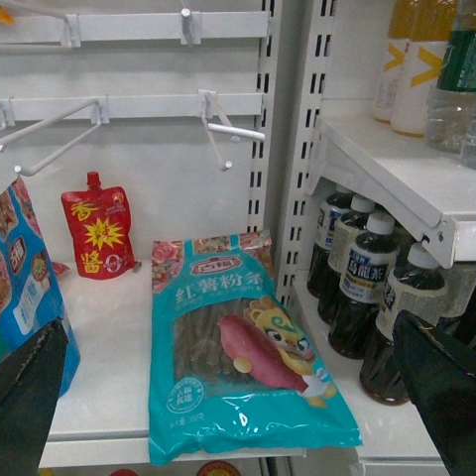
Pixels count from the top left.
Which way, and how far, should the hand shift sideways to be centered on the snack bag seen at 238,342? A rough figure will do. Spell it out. Five centimetres right
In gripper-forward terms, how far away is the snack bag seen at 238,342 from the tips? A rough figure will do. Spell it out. Twenty-six centimetres
